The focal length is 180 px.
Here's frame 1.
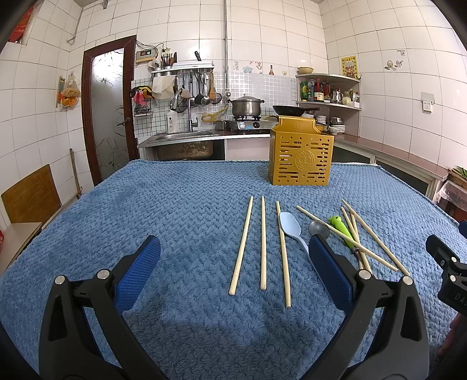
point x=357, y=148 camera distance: 108.2 centimetres
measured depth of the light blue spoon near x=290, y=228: 26.8 centimetres
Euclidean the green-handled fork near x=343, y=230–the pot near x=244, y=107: 132.5 centimetres
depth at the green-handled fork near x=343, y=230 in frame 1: 24.9 centimetres
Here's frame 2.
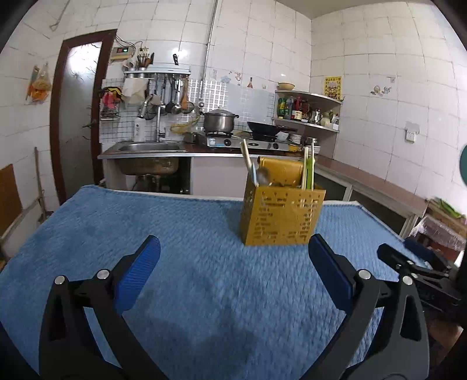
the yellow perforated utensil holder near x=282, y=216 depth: 33.3 centimetres
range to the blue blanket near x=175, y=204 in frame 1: 35.0 centimetres
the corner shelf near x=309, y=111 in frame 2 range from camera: 177.8 centimetres
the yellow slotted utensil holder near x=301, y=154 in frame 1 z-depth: 40.1 centimetres
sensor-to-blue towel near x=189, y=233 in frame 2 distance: 35.8 centimetres
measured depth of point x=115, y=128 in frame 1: 152.0 centimetres
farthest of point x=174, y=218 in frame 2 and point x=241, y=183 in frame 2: point x=241, y=183 in frame 2
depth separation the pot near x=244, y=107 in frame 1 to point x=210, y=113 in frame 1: 27.3 centimetres
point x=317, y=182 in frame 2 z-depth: 131.7 centimetres
